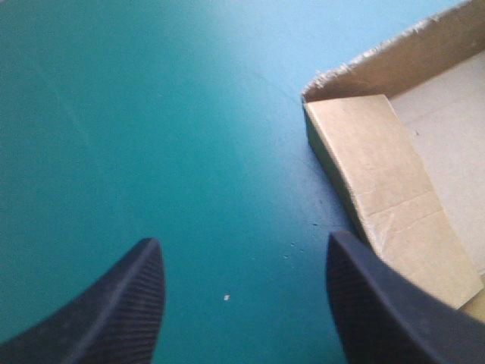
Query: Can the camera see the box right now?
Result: Yes
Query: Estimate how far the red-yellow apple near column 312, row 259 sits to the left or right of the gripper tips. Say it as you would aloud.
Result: Not in frame
